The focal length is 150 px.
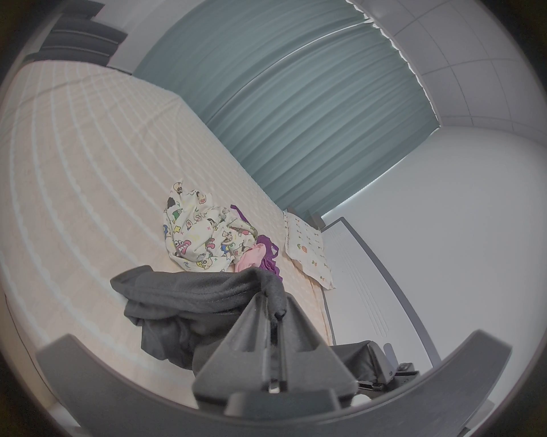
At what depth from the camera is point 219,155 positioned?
37.31 inches

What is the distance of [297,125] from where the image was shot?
4.492 ft

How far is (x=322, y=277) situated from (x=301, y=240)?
27.6 cm

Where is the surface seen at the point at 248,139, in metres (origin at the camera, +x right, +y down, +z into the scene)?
(-0.265, -0.840, 1.459)

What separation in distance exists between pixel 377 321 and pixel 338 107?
1821 millimetres

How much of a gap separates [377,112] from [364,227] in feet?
4.309

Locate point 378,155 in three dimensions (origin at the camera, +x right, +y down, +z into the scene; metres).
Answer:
(1.227, -0.728, 1.417)

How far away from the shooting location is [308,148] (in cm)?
146.4

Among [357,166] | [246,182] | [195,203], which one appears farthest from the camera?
[357,166]

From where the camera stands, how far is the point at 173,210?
34.8cm

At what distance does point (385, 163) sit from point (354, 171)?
0.425 metres

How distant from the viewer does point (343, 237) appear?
120.1 cm

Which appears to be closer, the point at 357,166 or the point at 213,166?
the point at 213,166

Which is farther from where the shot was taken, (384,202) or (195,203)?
(384,202)

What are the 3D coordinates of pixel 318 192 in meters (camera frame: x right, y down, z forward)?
(0.531, -0.299, 1.676)

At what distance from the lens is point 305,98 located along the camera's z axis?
4.066 feet

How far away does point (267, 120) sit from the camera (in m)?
1.364

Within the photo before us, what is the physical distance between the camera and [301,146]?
4.794 feet

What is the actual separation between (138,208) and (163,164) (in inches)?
9.38

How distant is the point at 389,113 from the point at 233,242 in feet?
6.811

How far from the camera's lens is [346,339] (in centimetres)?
57.5

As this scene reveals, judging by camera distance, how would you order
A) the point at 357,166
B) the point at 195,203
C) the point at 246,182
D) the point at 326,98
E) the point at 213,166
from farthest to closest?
1. the point at 357,166
2. the point at 326,98
3. the point at 246,182
4. the point at 213,166
5. the point at 195,203

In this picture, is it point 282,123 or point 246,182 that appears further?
point 282,123
